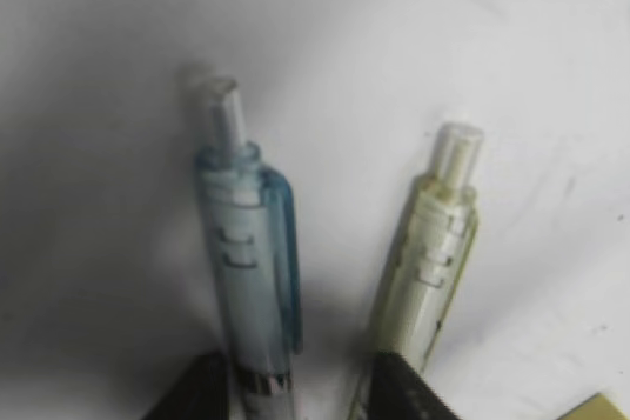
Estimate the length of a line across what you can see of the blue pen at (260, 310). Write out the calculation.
True size ≈ 1.5 cm
Opposite edges: (220, 318), (298, 303)
Apparent size = sqrt((298 - 220)^2 + (318 - 303)^2) = 79 px
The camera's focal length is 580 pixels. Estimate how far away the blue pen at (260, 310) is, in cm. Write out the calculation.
Distance = focal length * true size / apparent size = 580 * 1.5 / 79 = 11.0 cm
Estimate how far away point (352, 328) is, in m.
0.12
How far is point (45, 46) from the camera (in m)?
0.08
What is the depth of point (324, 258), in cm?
10.9
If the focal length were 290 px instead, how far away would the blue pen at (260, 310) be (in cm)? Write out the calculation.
Distance = focal length * true size / apparent size = 290 * 1.5 / 79 = 5.5 cm
